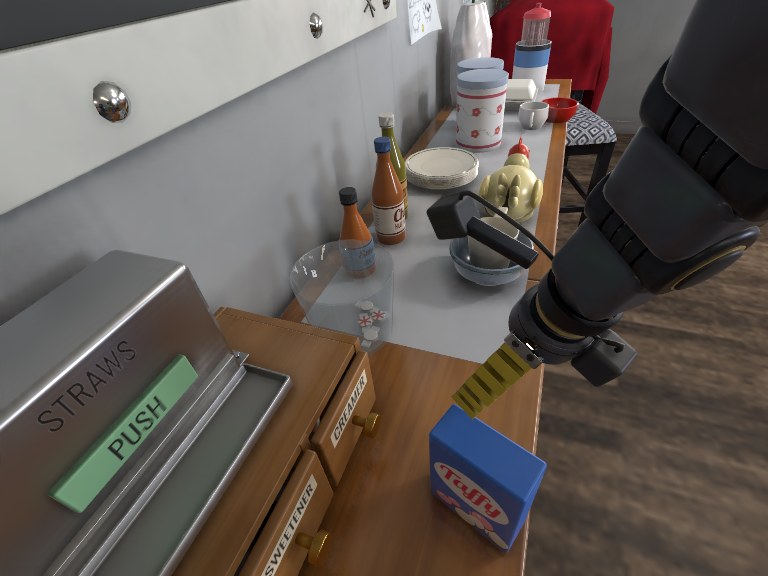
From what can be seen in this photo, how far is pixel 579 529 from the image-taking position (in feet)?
3.578

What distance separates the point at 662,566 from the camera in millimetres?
1012

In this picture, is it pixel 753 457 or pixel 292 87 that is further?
pixel 753 457

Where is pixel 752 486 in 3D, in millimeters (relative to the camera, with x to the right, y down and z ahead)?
(1067, 575, 1132)

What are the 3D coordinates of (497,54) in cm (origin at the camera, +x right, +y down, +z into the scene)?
(52.0, -107.0, 179.0)

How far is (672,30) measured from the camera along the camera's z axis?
8.528 ft

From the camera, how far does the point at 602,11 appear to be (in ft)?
5.402

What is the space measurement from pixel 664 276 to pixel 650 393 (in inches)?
60.20

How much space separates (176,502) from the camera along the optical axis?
0.321m

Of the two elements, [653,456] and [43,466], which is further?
[653,456]

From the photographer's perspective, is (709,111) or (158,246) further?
(158,246)

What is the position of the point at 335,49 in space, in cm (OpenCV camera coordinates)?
(-8.7, -42.8, 70.2)

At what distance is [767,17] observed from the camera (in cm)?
8.6

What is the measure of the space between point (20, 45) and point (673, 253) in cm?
43.3

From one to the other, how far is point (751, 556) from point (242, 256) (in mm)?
1442

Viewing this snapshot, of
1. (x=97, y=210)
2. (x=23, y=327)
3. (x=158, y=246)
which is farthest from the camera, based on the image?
(x=158, y=246)

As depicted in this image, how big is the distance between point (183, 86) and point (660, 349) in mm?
1755

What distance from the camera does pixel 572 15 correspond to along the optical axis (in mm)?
1639

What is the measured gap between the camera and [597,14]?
1.650m

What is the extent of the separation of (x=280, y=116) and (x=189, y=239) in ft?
0.808

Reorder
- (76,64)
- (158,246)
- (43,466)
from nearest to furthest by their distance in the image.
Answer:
(43,466)
(76,64)
(158,246)

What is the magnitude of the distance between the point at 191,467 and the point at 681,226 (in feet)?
1.266

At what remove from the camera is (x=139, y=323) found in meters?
0.293
